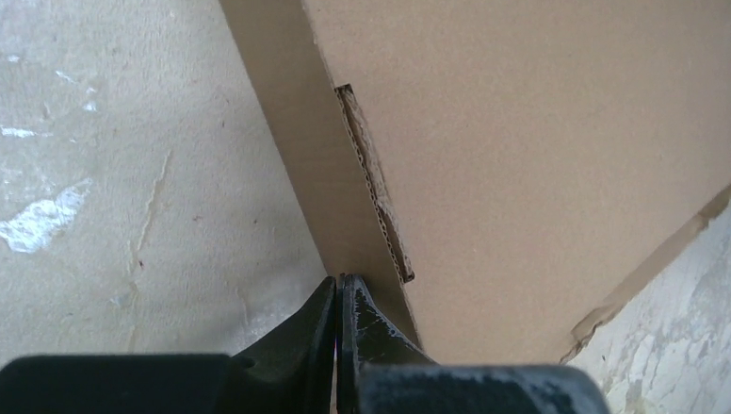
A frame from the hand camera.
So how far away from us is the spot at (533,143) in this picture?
It's roughly 18.8 cm from the lens.
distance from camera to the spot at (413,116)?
15.1 cm.
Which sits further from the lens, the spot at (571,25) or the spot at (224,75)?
The farther one is the spot at (571,25).
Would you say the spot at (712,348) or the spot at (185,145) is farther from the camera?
The spot at (712,348) is further.
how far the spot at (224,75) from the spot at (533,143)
They're about 13.7 cm apart.
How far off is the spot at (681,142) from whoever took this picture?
Depth: 26.5 cm.
